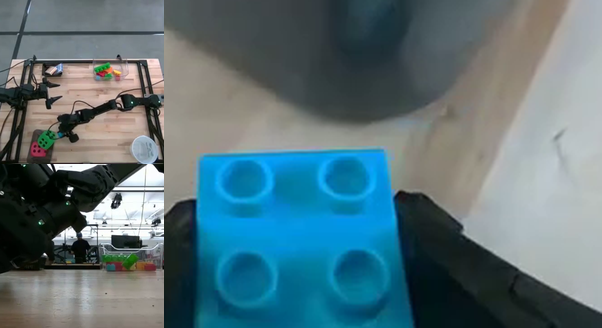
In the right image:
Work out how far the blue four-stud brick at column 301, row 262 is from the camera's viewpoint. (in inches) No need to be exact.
It's roughly 3in from the lens.
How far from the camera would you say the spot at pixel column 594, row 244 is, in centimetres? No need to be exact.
It's about 11cm away.
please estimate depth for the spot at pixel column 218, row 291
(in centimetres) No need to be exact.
Depth: 8cm.
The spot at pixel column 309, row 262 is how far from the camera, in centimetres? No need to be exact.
About 9cm from the camera.
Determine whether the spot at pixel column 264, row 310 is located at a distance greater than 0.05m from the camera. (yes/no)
yes
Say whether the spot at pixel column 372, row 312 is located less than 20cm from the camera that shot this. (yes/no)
yes
